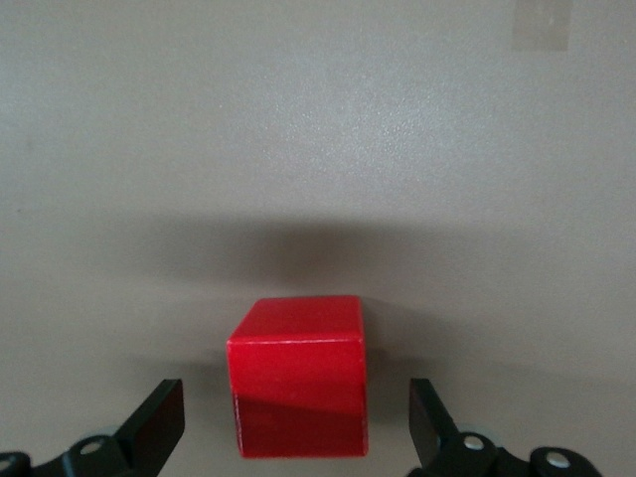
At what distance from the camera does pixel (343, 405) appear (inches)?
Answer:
5.5
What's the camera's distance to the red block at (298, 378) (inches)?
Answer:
5.5
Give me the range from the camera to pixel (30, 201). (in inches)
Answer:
7.1
